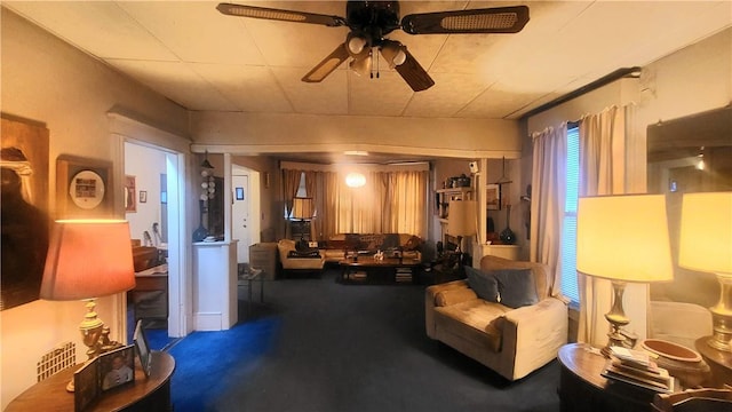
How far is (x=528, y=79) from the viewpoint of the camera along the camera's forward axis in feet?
8.03

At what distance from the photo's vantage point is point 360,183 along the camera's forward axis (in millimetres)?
6598

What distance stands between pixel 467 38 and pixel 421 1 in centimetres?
46

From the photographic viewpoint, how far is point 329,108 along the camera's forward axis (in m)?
3.21

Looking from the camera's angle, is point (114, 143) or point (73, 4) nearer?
point (73, 4)

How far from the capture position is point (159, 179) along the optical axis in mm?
5301

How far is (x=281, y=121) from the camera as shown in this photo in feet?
11.2

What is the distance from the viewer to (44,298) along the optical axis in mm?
1320

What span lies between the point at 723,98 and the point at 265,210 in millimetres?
6265

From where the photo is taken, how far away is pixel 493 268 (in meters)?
3.27

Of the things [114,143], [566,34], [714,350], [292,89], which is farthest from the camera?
[292,89]

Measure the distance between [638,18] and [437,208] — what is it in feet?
16.4

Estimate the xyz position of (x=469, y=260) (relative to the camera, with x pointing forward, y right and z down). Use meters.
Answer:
(4.70, 1.63, 0.85)

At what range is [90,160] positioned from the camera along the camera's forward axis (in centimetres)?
203

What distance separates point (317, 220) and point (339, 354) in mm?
4619

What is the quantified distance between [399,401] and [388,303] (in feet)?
6.93

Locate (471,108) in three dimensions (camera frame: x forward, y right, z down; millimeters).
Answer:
(3205, 1133, -1047)

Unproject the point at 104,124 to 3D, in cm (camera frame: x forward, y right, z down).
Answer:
(215, -188, -59)

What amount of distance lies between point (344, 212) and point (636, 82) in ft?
19.3

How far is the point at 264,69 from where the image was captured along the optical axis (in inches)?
89.6

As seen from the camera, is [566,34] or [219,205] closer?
[566,34]

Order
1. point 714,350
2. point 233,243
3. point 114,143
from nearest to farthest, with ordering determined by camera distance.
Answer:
1. point 714,350
2. point 114,143
3. point 233,243

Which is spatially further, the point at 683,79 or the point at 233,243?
the point at 233,243
